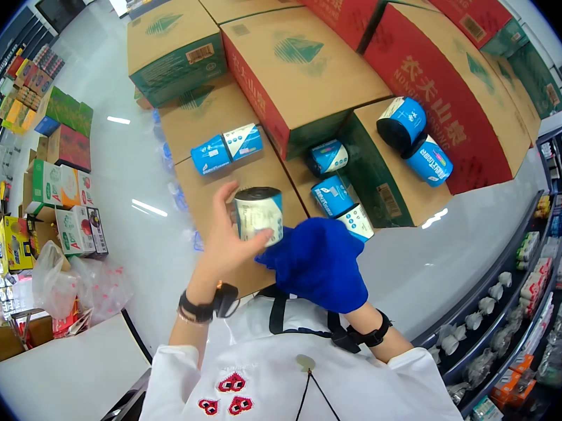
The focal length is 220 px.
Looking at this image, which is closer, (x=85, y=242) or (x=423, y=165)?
(x=423, y=165)

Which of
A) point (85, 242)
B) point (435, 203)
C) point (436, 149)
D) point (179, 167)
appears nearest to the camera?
point (436, 149)

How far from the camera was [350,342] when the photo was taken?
1.070 feet

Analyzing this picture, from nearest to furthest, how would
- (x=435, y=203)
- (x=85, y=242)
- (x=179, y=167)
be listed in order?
1. (x=435, y=203)
2. (x=179, y=167)
3. (x=85, y=242)

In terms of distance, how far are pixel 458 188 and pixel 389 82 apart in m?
0.278

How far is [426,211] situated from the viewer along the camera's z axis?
36.2 centimetres

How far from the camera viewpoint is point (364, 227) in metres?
0.465

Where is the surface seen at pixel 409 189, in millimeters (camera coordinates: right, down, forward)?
(247, -41, 364)

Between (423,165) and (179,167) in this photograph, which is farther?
(179,167)

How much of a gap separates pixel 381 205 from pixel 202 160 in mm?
423

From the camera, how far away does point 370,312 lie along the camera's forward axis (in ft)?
1.021

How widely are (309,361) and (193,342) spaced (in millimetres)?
197

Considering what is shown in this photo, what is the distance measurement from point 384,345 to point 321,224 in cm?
24.8

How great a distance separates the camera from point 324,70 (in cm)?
39.1

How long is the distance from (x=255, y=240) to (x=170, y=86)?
20.91 inches

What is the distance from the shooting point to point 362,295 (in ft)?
0.974

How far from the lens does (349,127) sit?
0.432 meters

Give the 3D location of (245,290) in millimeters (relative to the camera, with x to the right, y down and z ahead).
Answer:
(-86, 194, 499)

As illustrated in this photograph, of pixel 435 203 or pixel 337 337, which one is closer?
pixel 337 337

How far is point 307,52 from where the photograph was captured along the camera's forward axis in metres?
0.394

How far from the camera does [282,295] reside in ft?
1.701

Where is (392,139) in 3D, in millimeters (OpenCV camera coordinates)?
(207, -134, 350)

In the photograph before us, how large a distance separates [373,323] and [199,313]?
0.290 metres
